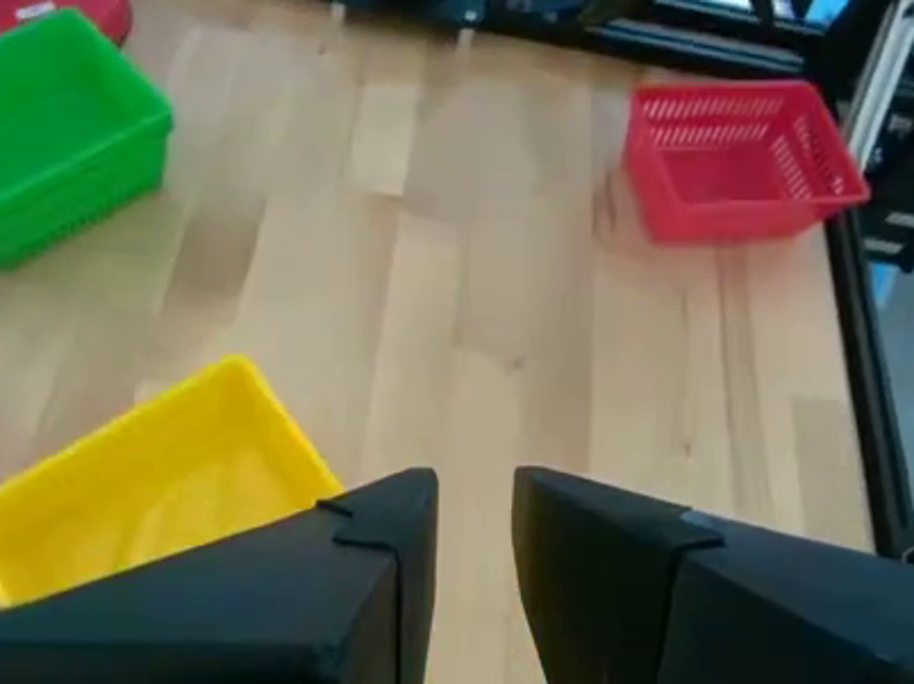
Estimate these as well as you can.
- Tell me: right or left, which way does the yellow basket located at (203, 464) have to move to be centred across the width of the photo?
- Right.
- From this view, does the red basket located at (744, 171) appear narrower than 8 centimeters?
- No.
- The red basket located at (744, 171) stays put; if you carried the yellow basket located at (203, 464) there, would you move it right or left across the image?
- Right.
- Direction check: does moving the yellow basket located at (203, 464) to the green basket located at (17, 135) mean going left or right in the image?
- Left.
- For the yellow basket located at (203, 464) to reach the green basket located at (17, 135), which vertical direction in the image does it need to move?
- Up.
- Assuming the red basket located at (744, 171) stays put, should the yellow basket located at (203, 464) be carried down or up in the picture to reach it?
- Up.
